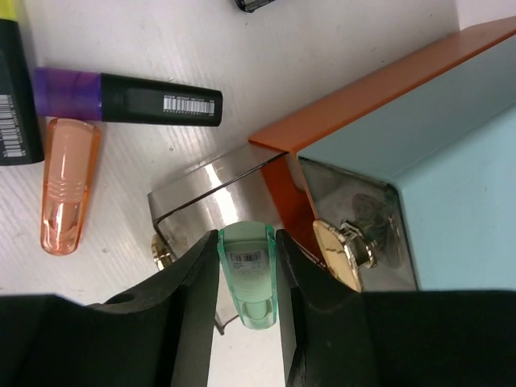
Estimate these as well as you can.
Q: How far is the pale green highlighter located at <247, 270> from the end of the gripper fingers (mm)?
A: Approximately 15mm
